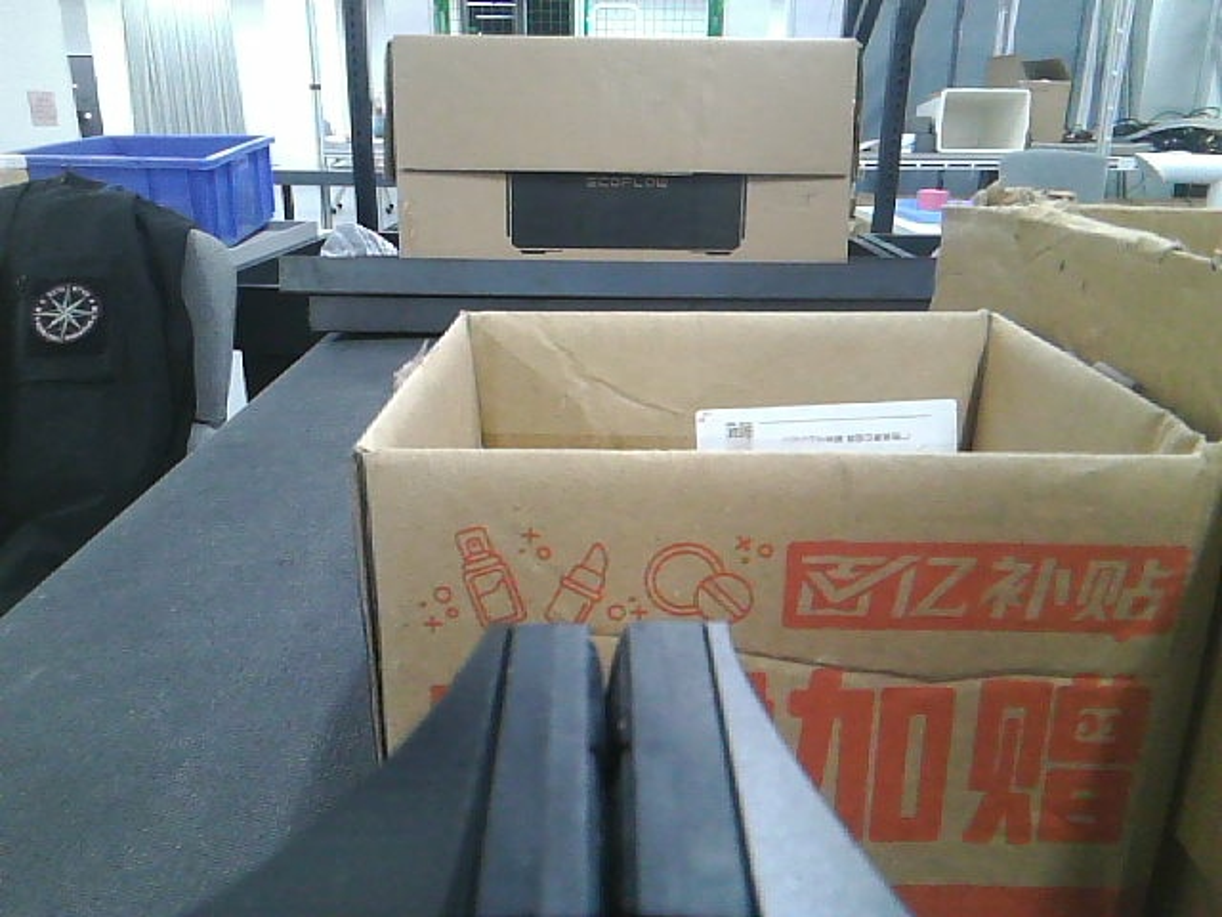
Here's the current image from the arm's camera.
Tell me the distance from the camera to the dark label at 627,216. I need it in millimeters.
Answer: 1027 mm.
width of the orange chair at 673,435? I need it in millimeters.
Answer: Can't see any orange chair.
